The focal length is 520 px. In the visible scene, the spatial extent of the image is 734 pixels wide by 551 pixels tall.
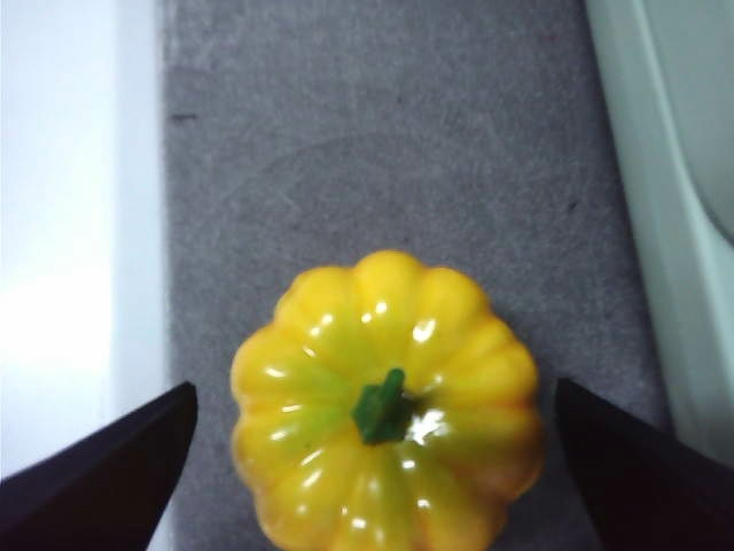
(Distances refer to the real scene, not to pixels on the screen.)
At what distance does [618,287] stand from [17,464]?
0.198 m

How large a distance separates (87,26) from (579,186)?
0.186m

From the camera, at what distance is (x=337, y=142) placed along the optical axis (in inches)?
7.14

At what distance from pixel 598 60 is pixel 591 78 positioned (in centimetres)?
3.0

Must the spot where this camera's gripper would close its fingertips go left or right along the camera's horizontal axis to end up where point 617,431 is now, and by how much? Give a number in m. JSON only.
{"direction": "right", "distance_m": 0.043}

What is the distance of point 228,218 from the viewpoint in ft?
0.575

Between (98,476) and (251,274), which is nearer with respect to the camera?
(98,476)

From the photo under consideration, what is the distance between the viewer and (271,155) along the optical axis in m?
0.180

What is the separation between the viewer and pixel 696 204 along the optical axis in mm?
122

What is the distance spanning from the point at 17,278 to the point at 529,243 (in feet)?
0.556

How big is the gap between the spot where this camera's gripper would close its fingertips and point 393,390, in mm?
19

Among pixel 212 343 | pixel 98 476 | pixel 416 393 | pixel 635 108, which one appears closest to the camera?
pixel 98 476

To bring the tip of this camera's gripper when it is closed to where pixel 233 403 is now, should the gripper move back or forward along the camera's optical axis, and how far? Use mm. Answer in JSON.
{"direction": "forward", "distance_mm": 40}

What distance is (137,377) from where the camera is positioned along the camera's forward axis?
0.164 m

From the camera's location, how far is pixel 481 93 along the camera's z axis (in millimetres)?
187

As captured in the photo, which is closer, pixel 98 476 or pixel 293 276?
pixel 98 476

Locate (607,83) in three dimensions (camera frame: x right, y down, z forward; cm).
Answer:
(6.9, -5.7, 15.5)

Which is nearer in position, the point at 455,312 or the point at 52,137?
the point at 455,312

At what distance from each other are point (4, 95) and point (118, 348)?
102mm

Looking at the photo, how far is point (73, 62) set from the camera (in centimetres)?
18.6

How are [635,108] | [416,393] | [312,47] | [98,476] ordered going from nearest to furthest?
[98,476] < [416,393] < [635,108] < [312,47]

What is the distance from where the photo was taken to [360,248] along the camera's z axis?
0.174 m

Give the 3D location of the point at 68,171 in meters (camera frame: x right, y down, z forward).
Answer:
(-0.105, -0.035, 0.178)

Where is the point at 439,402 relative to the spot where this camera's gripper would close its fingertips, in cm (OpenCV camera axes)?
(1.3, -0.2, -1.2)

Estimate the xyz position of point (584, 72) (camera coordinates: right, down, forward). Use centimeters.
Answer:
(7.6, -7.3, 18.8)

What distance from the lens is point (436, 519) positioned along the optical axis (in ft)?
0.339

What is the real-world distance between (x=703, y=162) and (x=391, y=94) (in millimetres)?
105
